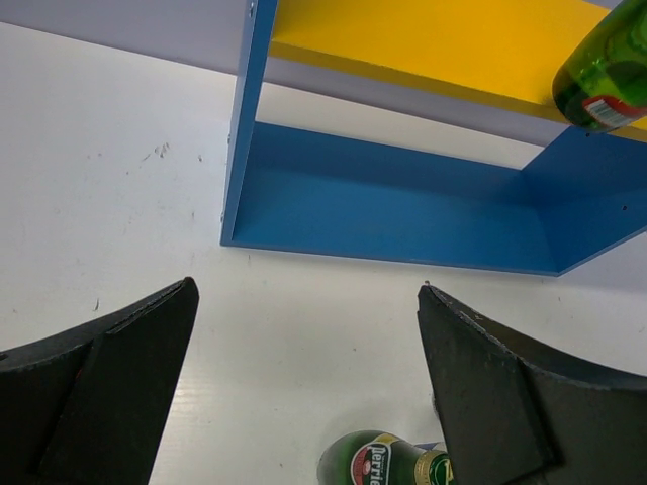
Range to point x=220, y=285? Tell me briefly. Answer: Roughly 0.445 meters.
distance camera point x=517, y=77
Tell me briefly. Answer: It's about 0.310 meters away.
How far is point x=426, y=314 from me, looking through this camera? Tell me briefly. Answer: Close to 0.138 meters.
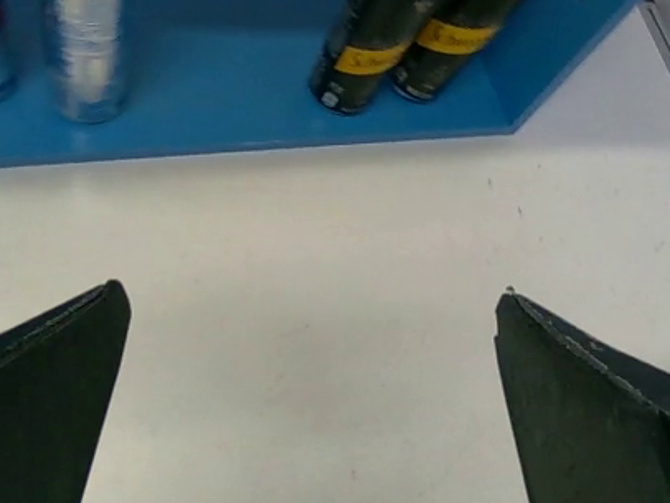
Range to point x=96, y=230? Tell me briefly. Answer: Roughly 0.436 meters.
distance camera point x=403, y=475
Tell me briefly. Answer: It's about 0.434 meters away.
How far is point x=184, y=431 from me, looking through this camera? Tell me briefly. Answer: Close to 0.402 meters.
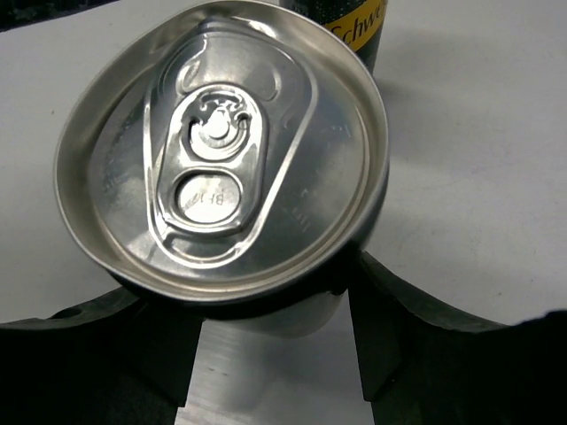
Range to point x=6, y=186? Tell me briefly. Answer: Roughly 0.240 meters.
distance camera point x=455, y=90
Tell me briefly. Answer: It's about 0.238 meters away.
How far is point x=240, y=199 from me, looking through this camera? Tell me briefly. Answer: Close to 0.088 meters.
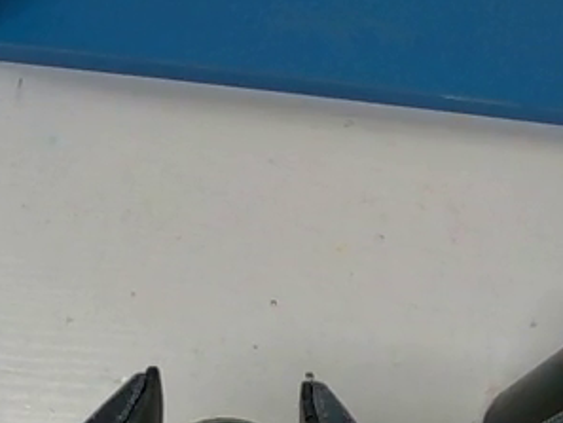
Range to point x=442, y=215? Tell me briefly. Answer: Roughly 0.368 meters.
distance camera point x=416, y=260
Tell me briefly. Answer: It's about 0.351 meters away.
How far is point x=347, y=308 from me, looking through this camera? Tell me briefly. Answer: Close to 0.332 meters.
